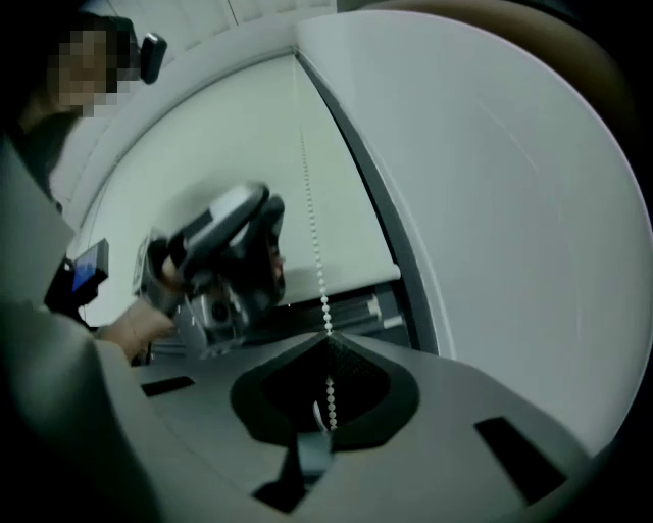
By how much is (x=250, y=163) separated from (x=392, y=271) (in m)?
0.388

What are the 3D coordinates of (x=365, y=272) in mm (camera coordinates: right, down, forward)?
(63, 22, 249)

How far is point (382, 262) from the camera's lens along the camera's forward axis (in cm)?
24.8

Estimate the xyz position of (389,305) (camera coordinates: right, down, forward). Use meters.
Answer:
(0.101, 0.078, 0.238)

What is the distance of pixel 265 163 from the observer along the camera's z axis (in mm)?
304

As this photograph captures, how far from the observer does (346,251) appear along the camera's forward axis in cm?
25.9

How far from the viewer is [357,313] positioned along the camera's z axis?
24.6 cm

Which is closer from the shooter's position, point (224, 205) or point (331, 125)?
point (224, 205)

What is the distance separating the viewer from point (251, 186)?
10.9 cm

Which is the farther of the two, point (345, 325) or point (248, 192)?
point (345, 325)

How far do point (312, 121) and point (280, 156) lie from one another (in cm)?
14.3

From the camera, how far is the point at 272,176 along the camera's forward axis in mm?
300

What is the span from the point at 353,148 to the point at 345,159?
4.1 cm

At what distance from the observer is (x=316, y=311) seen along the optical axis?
254 millimetres

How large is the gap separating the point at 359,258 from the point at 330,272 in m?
0.054

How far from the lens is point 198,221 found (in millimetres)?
105
